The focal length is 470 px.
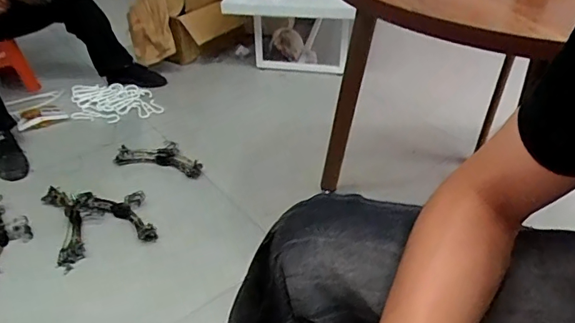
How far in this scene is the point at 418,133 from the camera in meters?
1.46

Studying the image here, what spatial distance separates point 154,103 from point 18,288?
0.84 metres

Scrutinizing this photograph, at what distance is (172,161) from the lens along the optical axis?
4.789 feet

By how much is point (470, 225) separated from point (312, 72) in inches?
63.83

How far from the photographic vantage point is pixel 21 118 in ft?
5.62

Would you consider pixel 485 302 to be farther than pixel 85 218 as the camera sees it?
No

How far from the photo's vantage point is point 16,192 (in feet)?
4.44

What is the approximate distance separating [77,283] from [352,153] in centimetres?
77.4

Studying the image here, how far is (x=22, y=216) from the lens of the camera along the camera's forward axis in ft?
4.09

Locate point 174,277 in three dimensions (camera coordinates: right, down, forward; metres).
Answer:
(-0.291, 0.299, 1.210)

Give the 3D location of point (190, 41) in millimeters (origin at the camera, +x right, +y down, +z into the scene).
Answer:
(-410, -511, 2003)

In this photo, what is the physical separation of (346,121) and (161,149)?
0.62 metres

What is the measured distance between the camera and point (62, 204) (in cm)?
129.1

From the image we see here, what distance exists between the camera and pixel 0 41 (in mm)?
1950

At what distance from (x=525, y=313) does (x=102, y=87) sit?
1.71 m

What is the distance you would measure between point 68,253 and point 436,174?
3.715 ft

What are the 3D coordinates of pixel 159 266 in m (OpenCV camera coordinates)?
(-0.332, 0.273, 1.221)

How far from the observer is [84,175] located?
1.42 meters

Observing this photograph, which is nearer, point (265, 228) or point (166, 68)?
point (265, 228)

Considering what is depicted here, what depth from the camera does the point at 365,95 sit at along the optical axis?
1176 millimetres

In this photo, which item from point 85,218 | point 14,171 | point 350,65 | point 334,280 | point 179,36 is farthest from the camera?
point 179,36

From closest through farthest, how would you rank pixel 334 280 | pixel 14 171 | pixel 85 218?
pixel 334 280 < pixel 85 218 < pixel 14 171

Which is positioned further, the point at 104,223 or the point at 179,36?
the point at 179,36
